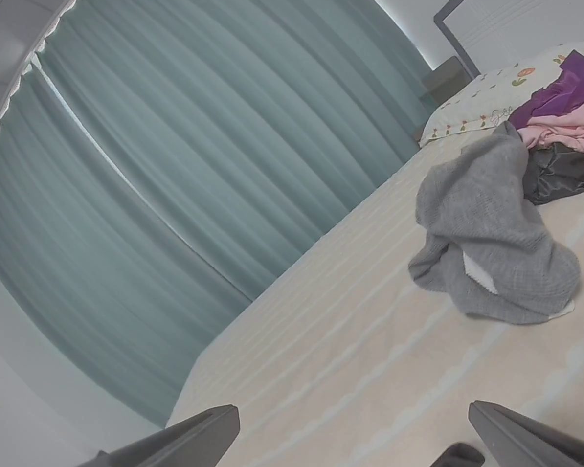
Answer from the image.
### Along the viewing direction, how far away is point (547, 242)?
It's 13.0 cm away.

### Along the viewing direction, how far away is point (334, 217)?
It's 142.4 cm away.

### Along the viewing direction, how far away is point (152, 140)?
It's 138.1 cm away.

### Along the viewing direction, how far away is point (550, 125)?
It's 22.2 cm away.

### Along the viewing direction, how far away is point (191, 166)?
It's 140.2 cm away.

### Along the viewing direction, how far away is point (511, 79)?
It's 46.1 cm away.

